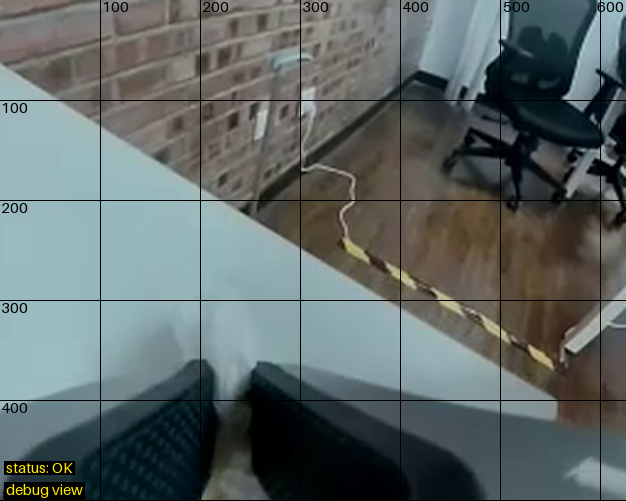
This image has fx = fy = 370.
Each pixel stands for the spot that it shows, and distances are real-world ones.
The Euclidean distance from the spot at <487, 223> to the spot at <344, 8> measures 108.2 centimetres.
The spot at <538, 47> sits 160.6 centimetres from the camera.
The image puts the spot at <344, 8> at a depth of 110.5 centimetres.
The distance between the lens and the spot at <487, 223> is 161.2 centimetres.
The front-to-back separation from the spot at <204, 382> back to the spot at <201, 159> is 75.1 centimetres.
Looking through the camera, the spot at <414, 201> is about 158.9 centimetres away.
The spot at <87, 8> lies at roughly 38.2 centimetres from the camera.
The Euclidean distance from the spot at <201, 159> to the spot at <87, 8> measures 48.6 centimetres.
